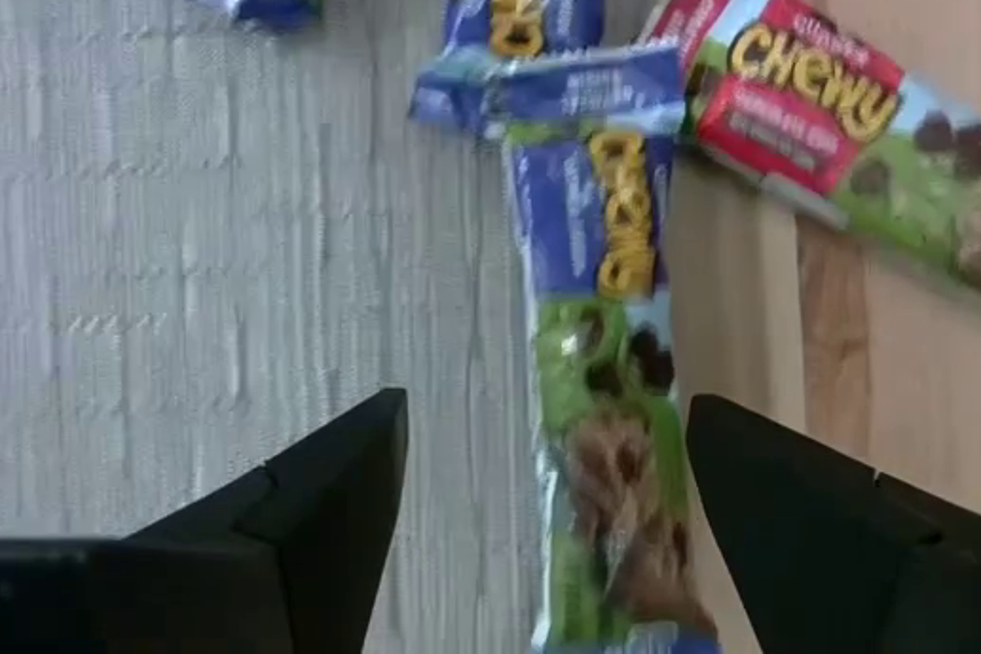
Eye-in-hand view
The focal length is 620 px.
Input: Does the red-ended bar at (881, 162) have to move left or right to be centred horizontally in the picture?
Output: Left.
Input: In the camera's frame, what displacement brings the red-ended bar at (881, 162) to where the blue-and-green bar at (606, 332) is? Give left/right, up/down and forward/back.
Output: Left by 6 cm; down by 3 cm; back by 0 cm.
